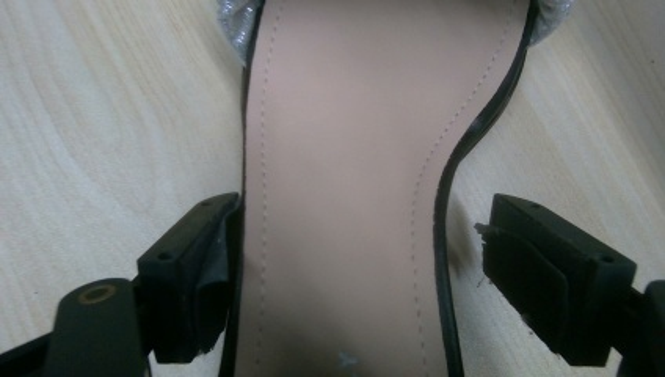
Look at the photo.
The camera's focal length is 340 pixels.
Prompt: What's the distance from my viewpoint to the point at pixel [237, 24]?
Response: 4.4 inches.

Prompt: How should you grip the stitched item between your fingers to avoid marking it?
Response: Gently, by its side edges

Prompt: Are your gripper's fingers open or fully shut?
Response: They are open, with one on each side of the item.

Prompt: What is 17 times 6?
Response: 102

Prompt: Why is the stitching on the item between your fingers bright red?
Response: The stitching isn't bright red; it is a pale colour close to the surface around it.

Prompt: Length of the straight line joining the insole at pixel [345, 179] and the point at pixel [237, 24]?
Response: 2.4 inches.

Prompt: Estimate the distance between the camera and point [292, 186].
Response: 4.1 inches.

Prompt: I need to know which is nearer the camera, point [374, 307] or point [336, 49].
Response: Point [374, 307].

